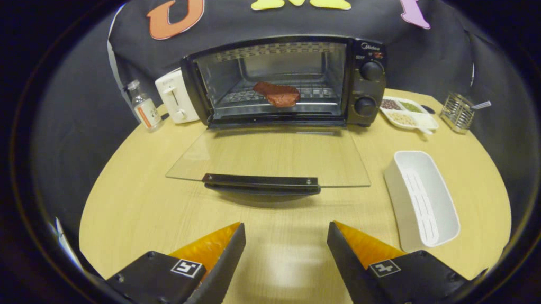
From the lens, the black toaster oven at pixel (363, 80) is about 9 inches away.
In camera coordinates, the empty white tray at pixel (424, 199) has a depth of 6 inches.
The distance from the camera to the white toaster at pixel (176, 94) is 13 inches.
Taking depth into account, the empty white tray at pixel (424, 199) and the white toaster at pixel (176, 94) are 21 inches apart.
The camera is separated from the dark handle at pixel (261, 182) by 7 inches.
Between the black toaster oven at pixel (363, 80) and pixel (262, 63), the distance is 13 inches.
